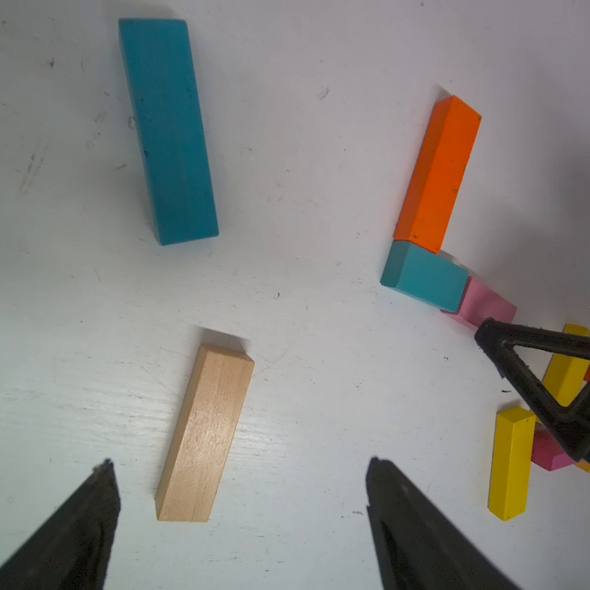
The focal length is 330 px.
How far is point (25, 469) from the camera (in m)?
0.159
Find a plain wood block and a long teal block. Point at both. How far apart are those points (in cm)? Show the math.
Plain wood block: pixel (205, 434), depth: about 17.5 cm
Long teal block: pixel (168, 133), depth: about 14.8 cm
Gap in the image plane: about 13.8 cm
Depth gap = 17.5 - 14.8 = 2.7 cm
Total distance = sqrt(gap in the image plane^2 + depth gap^2) = sqrt(13.8^2 + 2.7^2) = 14.1 cm
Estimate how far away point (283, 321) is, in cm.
19.7
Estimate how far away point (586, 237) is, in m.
0.293
